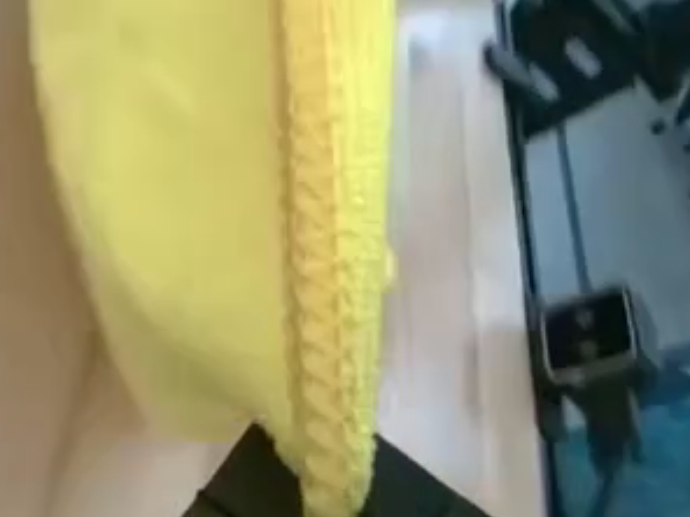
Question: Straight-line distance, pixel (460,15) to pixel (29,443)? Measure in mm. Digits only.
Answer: 424

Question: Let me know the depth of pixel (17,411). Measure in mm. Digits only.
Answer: 185

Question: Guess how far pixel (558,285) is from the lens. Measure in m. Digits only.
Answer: 0.471

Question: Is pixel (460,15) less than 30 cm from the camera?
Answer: no

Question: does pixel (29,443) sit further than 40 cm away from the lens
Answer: no

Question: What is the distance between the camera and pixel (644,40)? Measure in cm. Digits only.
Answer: 75.8

